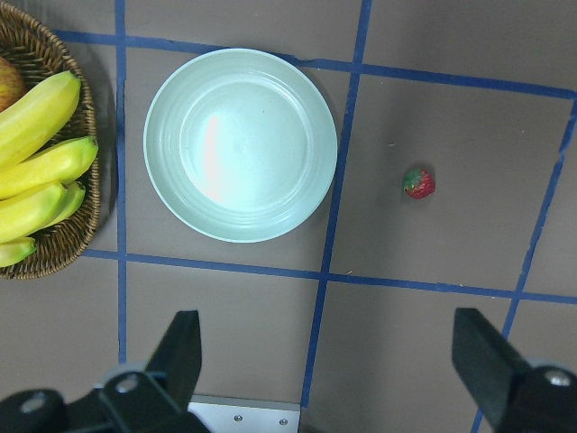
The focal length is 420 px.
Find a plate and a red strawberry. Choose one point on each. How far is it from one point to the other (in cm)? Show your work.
Plate: pixel (241, 134), depth ≈ 44.2 cm
Red strawberry: pixel (417, 180), depth ≈ 44.0 cm
Difference in the image plane ≈ 19.1 cm
Depth difference = 44.2 − 44.0 = 0.2 cm
Straight-line distance = √(difference in the image plane² + depth difference²) = √(19.1² + 0.2²) = 19.1 cm
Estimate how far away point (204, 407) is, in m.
0.550
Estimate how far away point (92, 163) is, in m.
0.417
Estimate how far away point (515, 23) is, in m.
0.415
